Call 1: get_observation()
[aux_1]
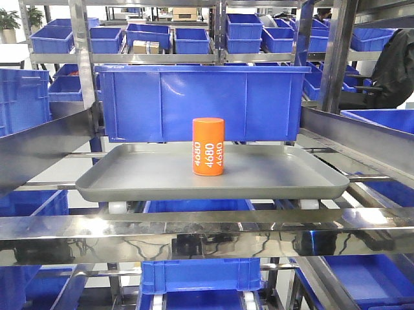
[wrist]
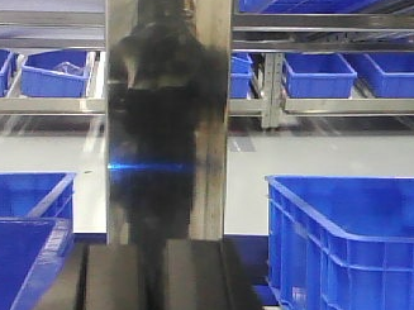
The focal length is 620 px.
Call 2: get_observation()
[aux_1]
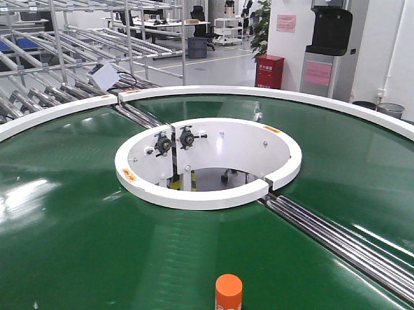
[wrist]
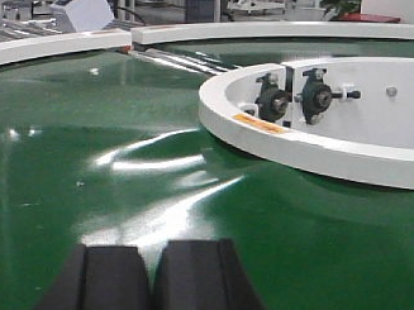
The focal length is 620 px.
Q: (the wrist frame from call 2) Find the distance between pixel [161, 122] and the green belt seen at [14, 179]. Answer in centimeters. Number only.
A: 27.2
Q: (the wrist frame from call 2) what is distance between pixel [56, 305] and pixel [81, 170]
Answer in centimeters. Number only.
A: 60.1
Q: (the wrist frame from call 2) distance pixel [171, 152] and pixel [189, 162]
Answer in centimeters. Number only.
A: 4.2
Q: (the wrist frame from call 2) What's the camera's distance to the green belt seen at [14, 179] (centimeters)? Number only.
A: 65.5
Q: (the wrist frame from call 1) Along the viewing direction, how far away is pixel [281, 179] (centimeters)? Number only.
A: 93.6
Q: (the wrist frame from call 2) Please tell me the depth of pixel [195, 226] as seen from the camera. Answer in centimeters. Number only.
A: 56.4
